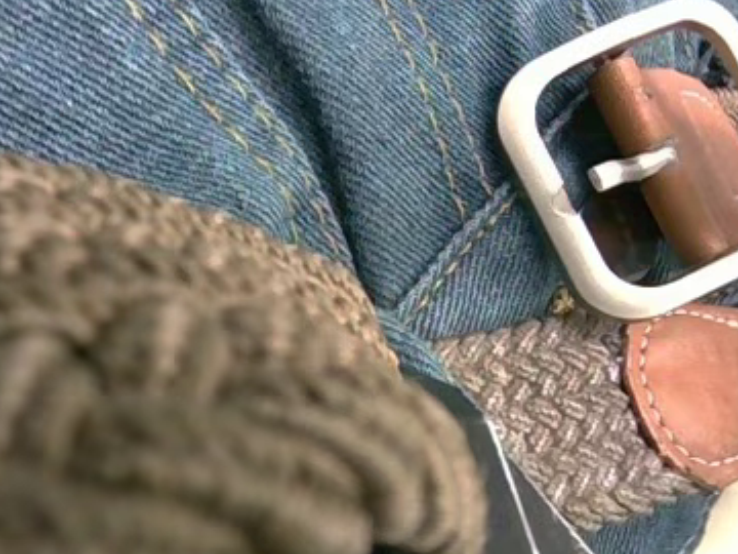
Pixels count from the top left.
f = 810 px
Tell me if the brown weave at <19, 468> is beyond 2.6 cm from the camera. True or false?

True.

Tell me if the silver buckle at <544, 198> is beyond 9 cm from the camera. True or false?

True.

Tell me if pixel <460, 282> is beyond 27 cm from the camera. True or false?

False.

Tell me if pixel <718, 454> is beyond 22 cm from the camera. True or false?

False.

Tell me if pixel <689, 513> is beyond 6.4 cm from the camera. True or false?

True.

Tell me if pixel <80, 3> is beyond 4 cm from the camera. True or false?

True.

